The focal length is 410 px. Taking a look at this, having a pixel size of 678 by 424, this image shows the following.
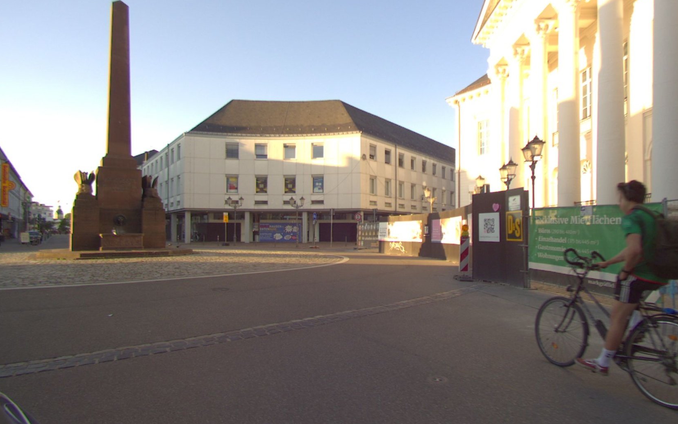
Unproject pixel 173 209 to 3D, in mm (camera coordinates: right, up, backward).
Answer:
(-18887, 227, -47614)

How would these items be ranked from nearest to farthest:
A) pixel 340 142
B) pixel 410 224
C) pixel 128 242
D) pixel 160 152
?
pixel 128 242, pixel 410 224, pixel 340 142, pixel 160 152

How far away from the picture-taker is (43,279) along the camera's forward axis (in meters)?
11.1

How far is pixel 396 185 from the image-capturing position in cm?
4969

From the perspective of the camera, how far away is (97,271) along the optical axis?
12.8m

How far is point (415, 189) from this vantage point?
53564 mm

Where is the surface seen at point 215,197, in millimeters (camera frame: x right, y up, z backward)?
(-13404, 1485, -45026)

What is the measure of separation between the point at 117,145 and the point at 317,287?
1439 cm

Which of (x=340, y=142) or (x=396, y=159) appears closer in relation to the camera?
(x=340, y=142)

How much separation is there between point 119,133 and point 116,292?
12.8m

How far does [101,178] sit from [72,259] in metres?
4.06

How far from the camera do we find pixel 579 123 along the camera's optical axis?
59.2 feet

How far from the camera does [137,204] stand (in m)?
19.4

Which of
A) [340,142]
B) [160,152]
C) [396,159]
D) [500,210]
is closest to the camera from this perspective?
[500,210]

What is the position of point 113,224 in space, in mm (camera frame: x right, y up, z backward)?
(-10057, -567, -18661)

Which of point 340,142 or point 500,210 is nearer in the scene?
point 500,210

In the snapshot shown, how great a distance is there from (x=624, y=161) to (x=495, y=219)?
7.40 m

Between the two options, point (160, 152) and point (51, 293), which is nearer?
point (51, 293)

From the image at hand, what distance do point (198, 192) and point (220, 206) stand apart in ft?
8.96

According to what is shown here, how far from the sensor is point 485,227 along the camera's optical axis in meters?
11.7

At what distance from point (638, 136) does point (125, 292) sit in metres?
20.9

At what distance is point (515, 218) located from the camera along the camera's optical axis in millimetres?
10488

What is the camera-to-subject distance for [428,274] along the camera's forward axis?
521 inches
